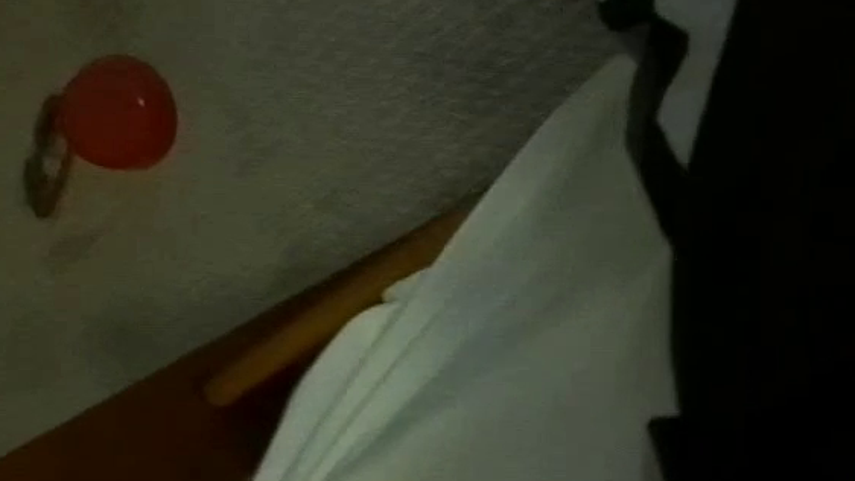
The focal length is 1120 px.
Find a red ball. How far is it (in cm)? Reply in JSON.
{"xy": [117, 105], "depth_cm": 113.1}
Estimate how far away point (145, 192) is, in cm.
120.6
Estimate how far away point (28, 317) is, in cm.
129.3
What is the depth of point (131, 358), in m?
1.27
